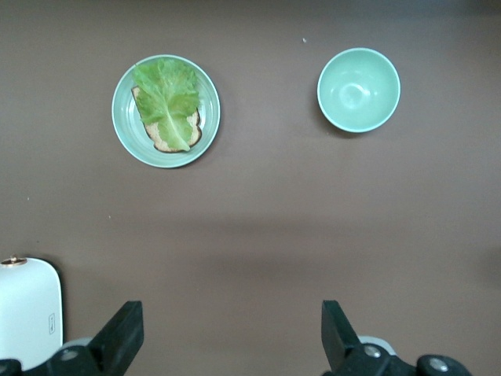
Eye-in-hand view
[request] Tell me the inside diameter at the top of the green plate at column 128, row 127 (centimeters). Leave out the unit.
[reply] 18.5
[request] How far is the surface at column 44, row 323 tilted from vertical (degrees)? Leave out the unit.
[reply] 1
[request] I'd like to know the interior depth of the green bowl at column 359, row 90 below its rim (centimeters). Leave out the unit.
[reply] 3.4
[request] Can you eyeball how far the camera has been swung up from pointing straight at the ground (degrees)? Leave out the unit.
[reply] 6
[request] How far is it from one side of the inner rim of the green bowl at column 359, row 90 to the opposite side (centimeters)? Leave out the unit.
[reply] 12.3
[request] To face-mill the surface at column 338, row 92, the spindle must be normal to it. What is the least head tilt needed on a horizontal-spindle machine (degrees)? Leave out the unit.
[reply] 76
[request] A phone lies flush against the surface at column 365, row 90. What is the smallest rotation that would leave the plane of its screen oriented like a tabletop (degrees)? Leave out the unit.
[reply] 15
